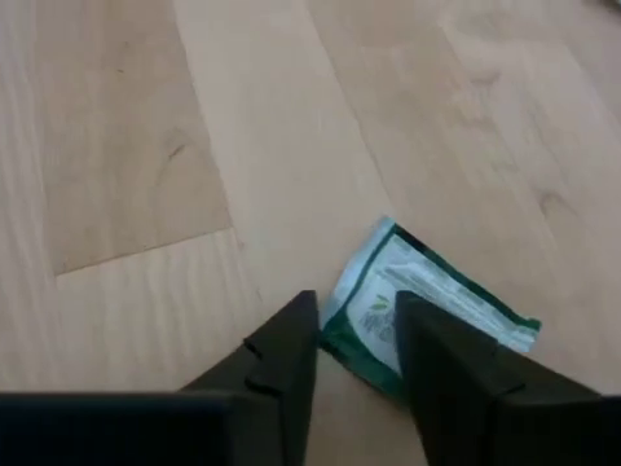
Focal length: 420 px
[request] The surface at <52, 171> — depth, in centimetres? Just the number.
[reply] 11.9
[request] The surface at <70, 359> — depth, in centimetres? Just the number.
[reply] 10.2
[request] The surface at <300, 36> — depth, in centimetres? Just the number.
[reply] 14.7
[request] The surface at <48, 304> — depth, in centimetres? Just the number.
[reply] 10.6
[request] The surface at <458, 171> — depth, in centimetres? Just the number.
[reply] 13.4
